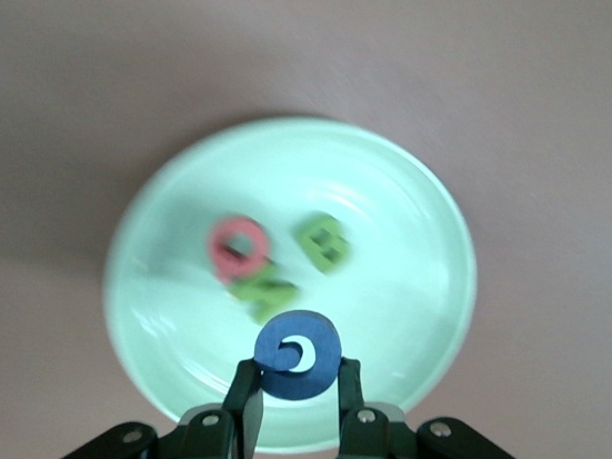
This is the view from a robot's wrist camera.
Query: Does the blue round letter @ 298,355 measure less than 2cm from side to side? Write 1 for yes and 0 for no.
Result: 0
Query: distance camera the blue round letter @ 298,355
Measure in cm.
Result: ~14.8cm
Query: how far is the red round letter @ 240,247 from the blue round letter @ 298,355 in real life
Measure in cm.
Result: ~10.0cm
